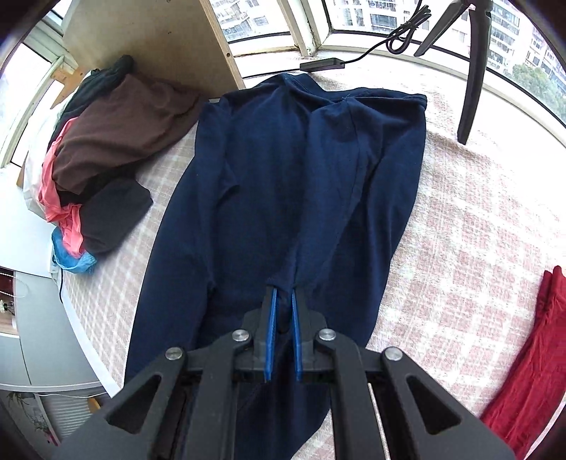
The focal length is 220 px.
<question>i need the depth for point (187, 153)</question>
<answer>11.3 inches</answer>
<question>3 inches: is point (331, 139) farther than that from the camera?</question>
<answer>yes</answer>
<question>Would point (384, 180) be farther from the viewpoint than point (330, 75)?</question>
<answer>no</answer>
<question>In terms of depth, which comes first from the camera: point (170, 154) or point (232, 155)?</question>
<answer>point (232, 155)</answer>
